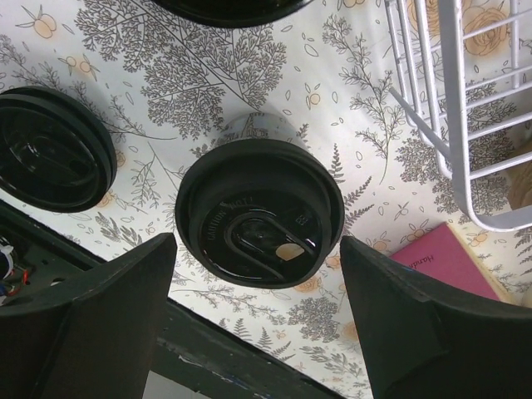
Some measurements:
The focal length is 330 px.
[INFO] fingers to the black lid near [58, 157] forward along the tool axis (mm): 89
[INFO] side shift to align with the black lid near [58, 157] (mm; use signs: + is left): 142
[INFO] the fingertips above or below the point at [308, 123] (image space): below
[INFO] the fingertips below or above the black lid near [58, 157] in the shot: below
